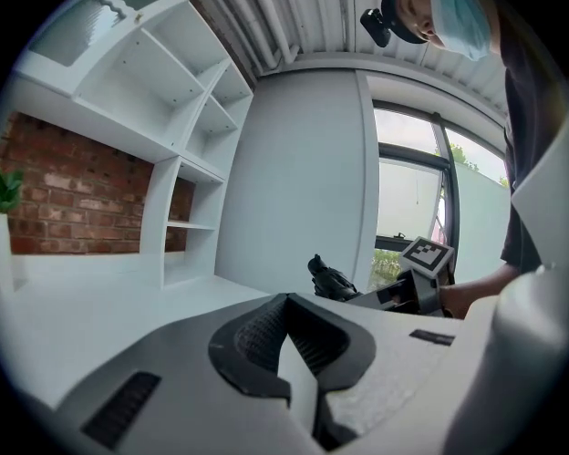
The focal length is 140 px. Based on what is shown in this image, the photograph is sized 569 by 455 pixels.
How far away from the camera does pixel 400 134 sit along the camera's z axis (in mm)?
1016

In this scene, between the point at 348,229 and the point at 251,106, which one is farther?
the point at 251,106

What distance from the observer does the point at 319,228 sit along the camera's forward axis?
88.0 cm

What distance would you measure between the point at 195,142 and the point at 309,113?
0.914 metres

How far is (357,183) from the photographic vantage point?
2.746 feet

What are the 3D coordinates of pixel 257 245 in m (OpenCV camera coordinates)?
(-0.193, 0.131, 0.977)

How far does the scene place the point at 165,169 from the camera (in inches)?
17.20

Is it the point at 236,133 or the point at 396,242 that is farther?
the point at 396,242

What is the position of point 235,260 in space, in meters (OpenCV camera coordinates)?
(-0.375, 0.253, 1.016)

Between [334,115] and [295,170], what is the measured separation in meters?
0.600

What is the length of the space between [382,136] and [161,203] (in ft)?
5.877

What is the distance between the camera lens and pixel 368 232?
792mm

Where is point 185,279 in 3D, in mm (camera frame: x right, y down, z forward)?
(-446, 236, 525)

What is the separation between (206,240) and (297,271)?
0.593 m

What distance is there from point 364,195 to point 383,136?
34.96 inches

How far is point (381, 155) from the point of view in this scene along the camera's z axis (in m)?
1.035

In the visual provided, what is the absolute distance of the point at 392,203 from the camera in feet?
3.469

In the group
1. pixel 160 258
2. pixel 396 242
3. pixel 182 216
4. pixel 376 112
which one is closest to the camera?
pixel 160 258

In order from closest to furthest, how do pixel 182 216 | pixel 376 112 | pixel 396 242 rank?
pixel 182 216
pixel 396 242
pixel 376 112

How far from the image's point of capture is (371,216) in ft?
2.609

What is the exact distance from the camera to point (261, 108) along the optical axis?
1.083 metres

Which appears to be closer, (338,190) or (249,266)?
(338,190)

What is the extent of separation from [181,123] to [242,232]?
2.550 ft
